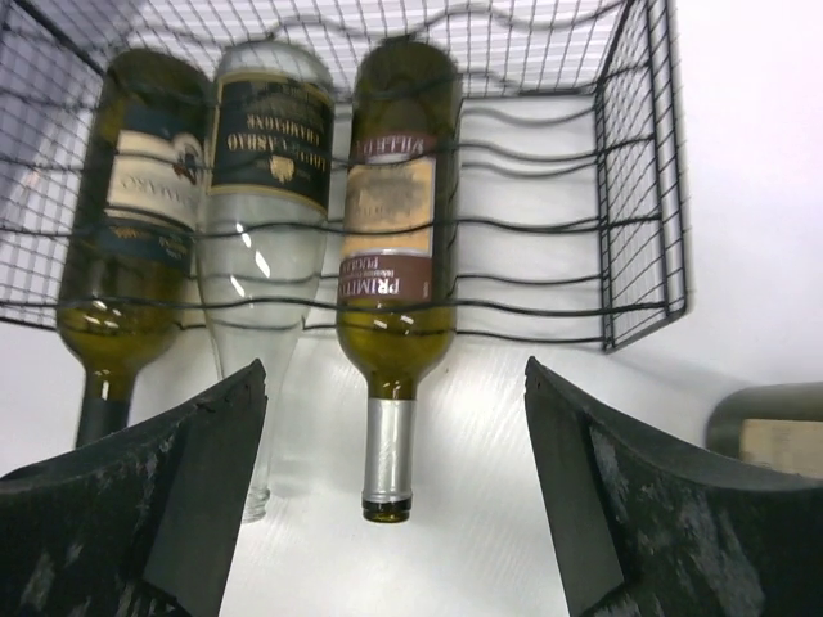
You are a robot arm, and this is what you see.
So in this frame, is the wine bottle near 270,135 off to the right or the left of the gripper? Left
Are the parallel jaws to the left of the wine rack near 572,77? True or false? True
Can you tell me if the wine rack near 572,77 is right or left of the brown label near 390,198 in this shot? Right
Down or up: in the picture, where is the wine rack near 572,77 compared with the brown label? Up
